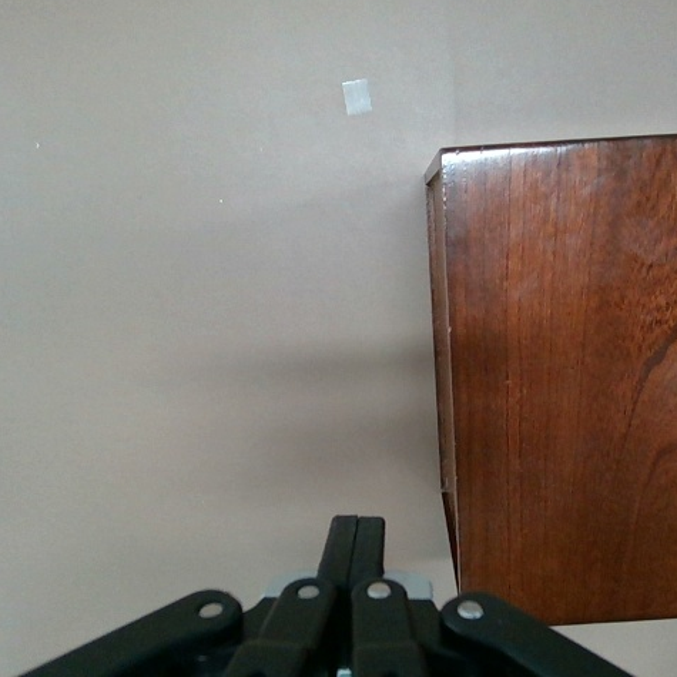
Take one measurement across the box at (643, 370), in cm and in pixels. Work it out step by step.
Actual size: about 33.9 cm
Edges: (632, 137), (656, 617)
Size in the image = sqrt((656 - 632)^2 + (617 - 137)^2) = 481 px
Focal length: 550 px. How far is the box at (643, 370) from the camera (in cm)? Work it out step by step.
Depth = focal length * actual size / size in the image = 550 * 33.9 / 481 = 38.8 cm
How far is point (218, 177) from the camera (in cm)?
53.8
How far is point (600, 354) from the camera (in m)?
0.361
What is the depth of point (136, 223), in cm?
54.8
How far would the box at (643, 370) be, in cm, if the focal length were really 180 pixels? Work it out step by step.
Depth = focal length * actual size / size in the image = 180 * 33.9 / 481 = 12.7 cm
